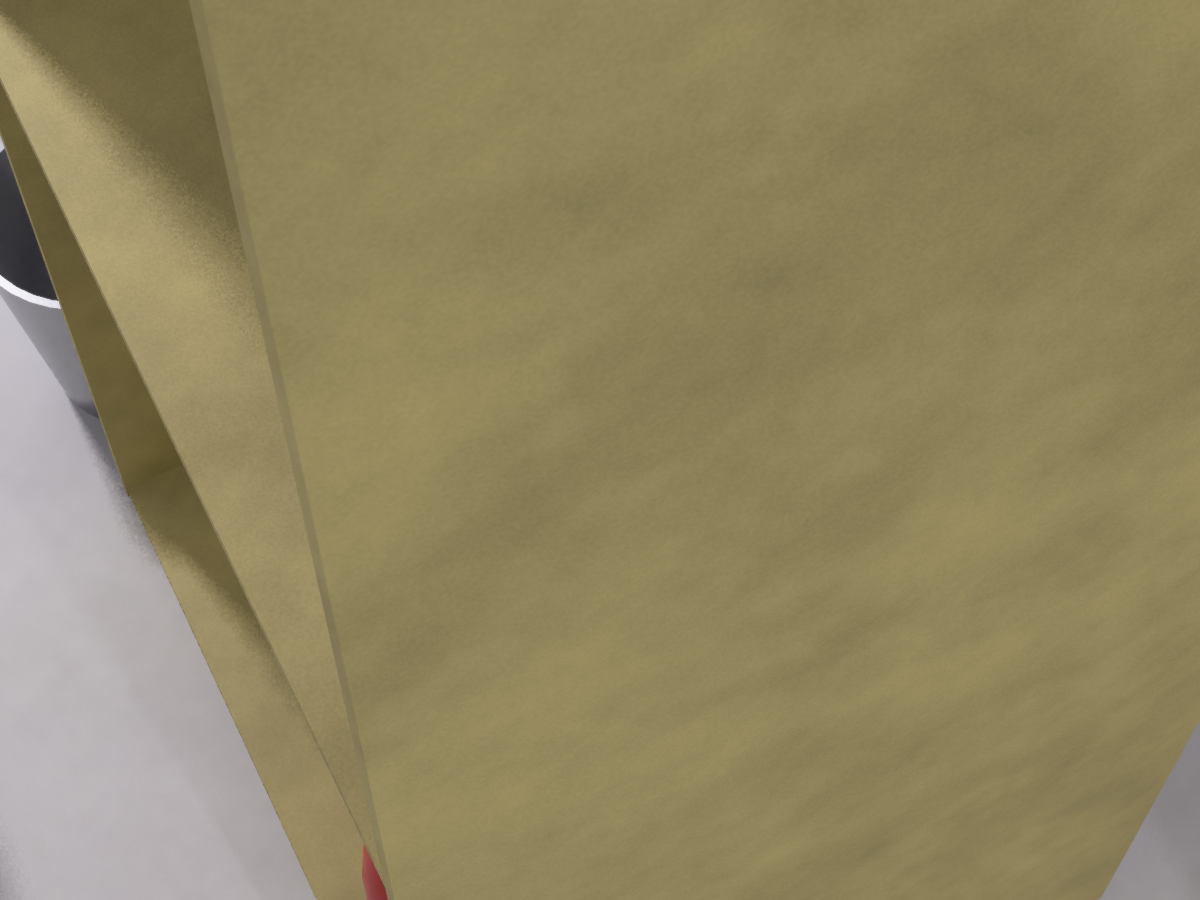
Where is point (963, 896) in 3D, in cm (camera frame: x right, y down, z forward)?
(11.5, 14.1, 79.8)

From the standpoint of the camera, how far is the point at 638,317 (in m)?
0.385

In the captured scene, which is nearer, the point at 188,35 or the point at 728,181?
the point at 728,181

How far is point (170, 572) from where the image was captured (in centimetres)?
95.2

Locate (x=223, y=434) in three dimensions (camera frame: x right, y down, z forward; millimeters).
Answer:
(-92, -4, 616)

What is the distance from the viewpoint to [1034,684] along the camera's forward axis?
2.109ft

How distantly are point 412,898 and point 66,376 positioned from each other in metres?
0.451

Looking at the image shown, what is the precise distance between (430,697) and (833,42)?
171 mm

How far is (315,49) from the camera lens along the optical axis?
294mm

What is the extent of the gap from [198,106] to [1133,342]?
0.926 ft

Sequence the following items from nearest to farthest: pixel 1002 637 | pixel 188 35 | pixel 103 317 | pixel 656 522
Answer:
pixel 656 522 < pixel 1002 637 < pixel 188 35 < pixel 103 317

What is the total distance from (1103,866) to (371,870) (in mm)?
248

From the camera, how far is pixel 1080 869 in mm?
845

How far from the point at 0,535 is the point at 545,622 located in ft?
1.797

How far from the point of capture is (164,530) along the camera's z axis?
0.960 metres

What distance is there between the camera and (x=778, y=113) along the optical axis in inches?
13.96

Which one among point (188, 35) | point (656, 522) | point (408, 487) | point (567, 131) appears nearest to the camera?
point (567, 131)

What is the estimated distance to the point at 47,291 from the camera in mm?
981

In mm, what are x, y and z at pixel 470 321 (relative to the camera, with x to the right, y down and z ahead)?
(-19, -18, 362)

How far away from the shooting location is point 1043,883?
837mm

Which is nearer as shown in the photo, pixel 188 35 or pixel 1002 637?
pixel 1002 637

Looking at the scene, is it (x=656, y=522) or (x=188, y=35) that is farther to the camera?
(x=188, y=35)

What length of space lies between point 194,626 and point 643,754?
0.424 metres
